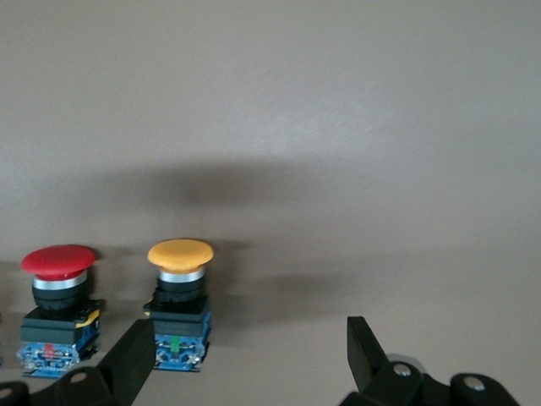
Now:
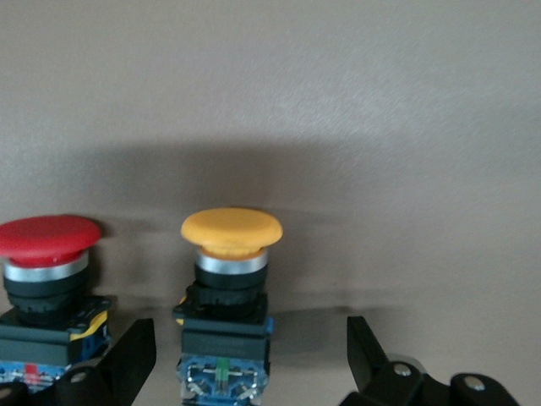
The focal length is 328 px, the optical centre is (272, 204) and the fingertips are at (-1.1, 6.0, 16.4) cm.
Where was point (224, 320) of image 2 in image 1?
[175, 312]
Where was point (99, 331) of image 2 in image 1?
[93, 323]
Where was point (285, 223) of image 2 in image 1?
[218, 248]
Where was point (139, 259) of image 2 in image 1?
[121, 274]
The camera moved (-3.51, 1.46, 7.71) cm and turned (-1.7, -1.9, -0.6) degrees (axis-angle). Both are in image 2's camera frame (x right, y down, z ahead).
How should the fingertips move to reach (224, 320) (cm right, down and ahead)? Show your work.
Same point in image 1: (175, 312)
Lens distortion: small
Without the rotation = (175, 312) rotated by (1.7, 1.9, 0.6) degrees = (186, 299)
Shift in x = 186 − 224 = -38 px
Pixels from centre = 186 − 272 = -86 px
Depth = (focal length × move right − pixels from centre × move ahead) / shift = (328 × (-3.51) − (-86) × 7.71) / (-38) = (-1151.28 − (-663.06)) / (-38) = -488.22 / (-38) = 12.8 cm
Right of the camera = (x − centre x) × depth / focal length = (224 − 272) × 12.8 / 328 = -1.9 cm
Down from the camera = (y − centre y) × depth / focal length = (320 − 204) × 12.8 / 328 = 4.5 cm
Offset = (right, down, depth) − fingertips = (-1.9, 4.5, 12.8) − (-1.1, 6.0, 16.4) = (-0.8, -1.5, -3.6) cm
Is that point where the fingertips would close? no
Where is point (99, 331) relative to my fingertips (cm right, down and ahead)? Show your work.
Same point in image 1: (93, 323)
Lens distortion: small
Without the rotation = (93, 323) rotated by (1.7, 1.9, 0.6) degrees = (107, 308)
Shift in y = 308 − 331 = -23 px
Pixels from centre = 308 − 204 = 104 px
Depth = (focal length × move down − pixels from centre × move ahead) / shift = (328 × 1.46 − 104 × 7.71) / (-23) = (478.88 − 801.84) / (-23) = -322.96 / (-23) = 14.0 cm
Right of the camera = (x − centre x) × depth / focal length = (99 − 272) × 14.0 / 328 = -7.4 cm
Down from the camera = (y − centre y) × depth / focal length = (331 − 204) × 14.0 / 328 = 5.4 cm
Offset = (right, down, depth) − fingertips = (-7.4, 5.4, 14.0) − (-1.1, 6.0, 16.4) = (-6.3, -0.6, -2.4) cm
Is that point where the fingertips would close? no
